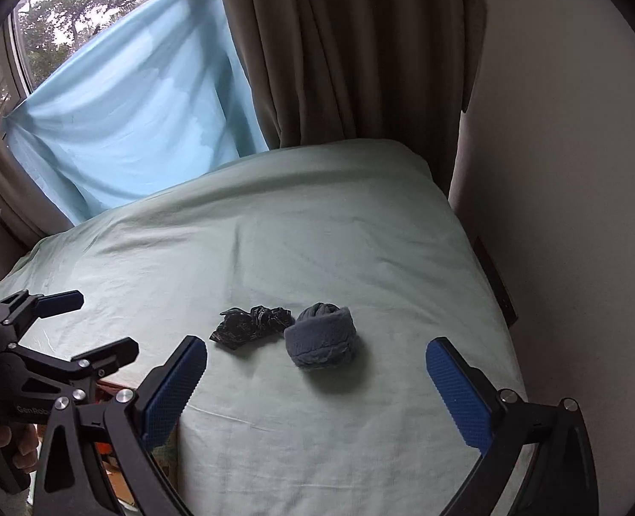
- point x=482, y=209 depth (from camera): 0.553m
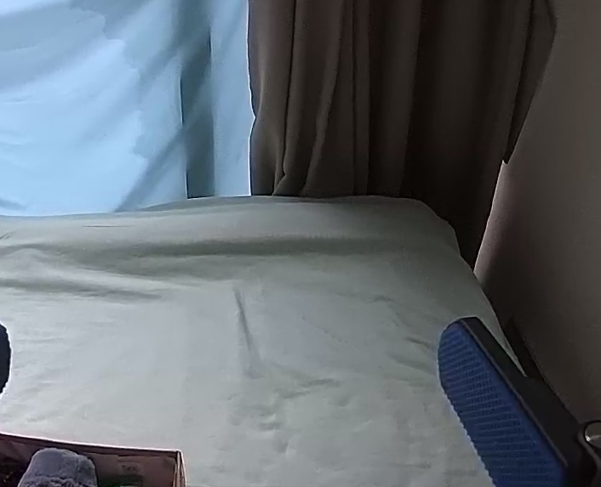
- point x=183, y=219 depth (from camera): 0.898m
